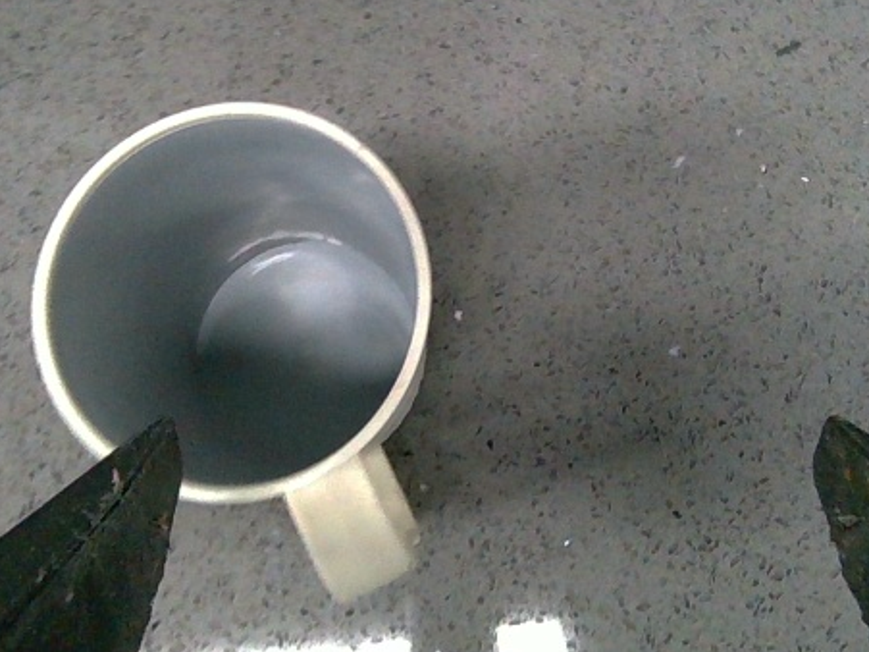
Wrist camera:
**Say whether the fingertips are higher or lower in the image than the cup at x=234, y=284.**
lower

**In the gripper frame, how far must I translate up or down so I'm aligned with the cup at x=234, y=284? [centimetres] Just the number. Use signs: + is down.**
6.3

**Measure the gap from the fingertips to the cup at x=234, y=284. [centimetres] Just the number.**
16.9

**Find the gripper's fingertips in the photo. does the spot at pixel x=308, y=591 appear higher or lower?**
lower

